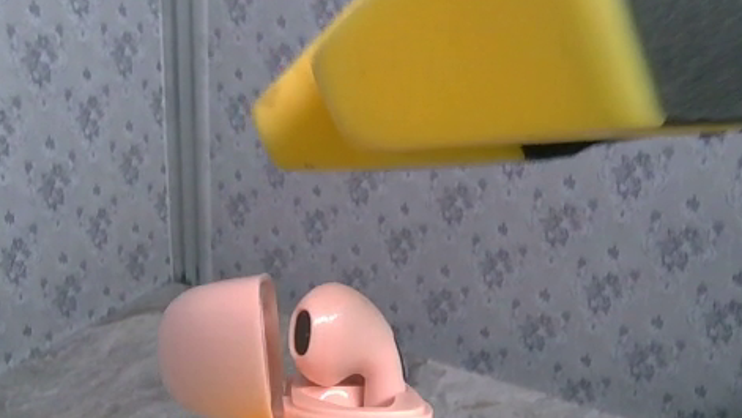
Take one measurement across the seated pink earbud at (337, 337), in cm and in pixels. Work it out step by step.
Physical size ≈ 1.6 cm
Edges: (292, 318), (402, 366)
Apparent size = √((402 − 292)² + (366 − 318)²) = 120 px
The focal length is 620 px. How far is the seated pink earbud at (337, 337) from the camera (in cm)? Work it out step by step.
Distance from the camera = focal length × physical size ÷ apparent size = 620 × 1.6 ÷ 120 = 8.3 cm
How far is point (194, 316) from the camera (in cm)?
8.2
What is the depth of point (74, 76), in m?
0.65
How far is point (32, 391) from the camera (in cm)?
59.3
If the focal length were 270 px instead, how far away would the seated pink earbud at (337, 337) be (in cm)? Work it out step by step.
Distance from the camera = focal length × physical size ÷ apparent size = 270 × 1.6 ÷ 120 = 3.6 cm
